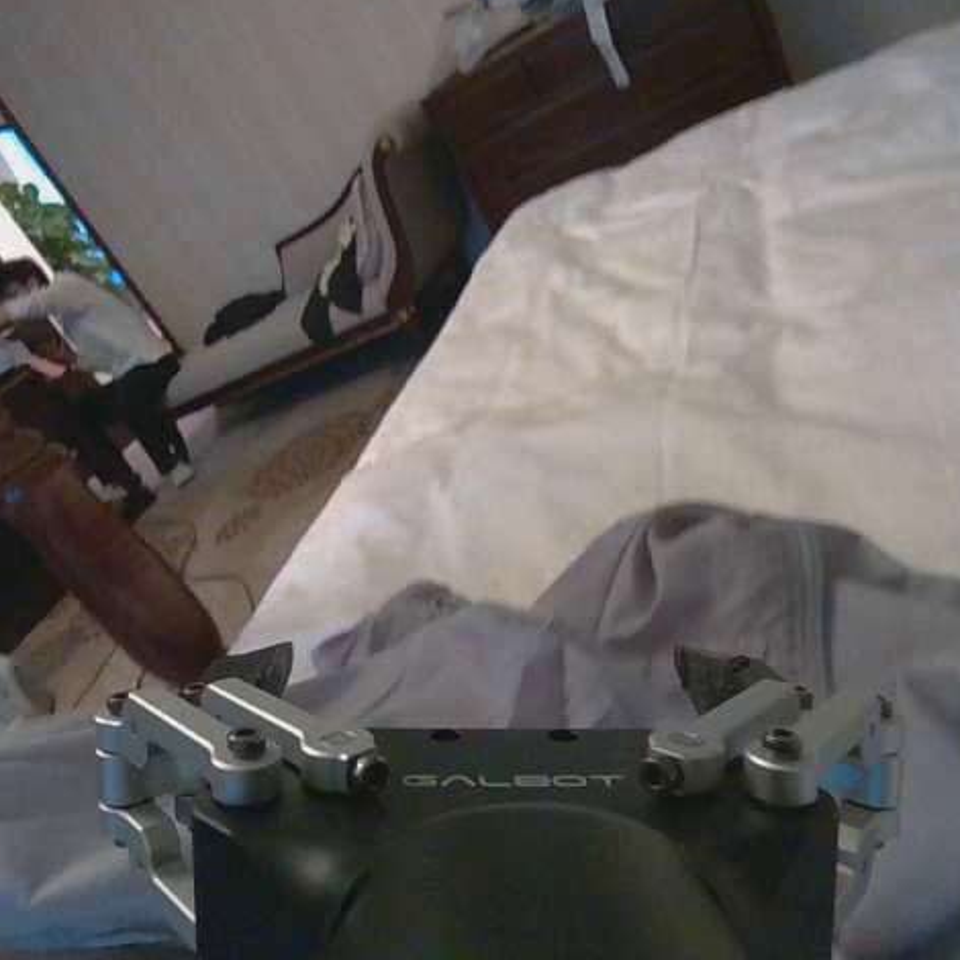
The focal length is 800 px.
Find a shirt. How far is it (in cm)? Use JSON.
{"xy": [113, 338], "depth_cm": 367.5}
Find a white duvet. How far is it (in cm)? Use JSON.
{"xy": [830, 311], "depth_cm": 67.4}
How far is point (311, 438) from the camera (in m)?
3.29
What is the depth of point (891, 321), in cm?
61.3
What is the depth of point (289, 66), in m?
3.47
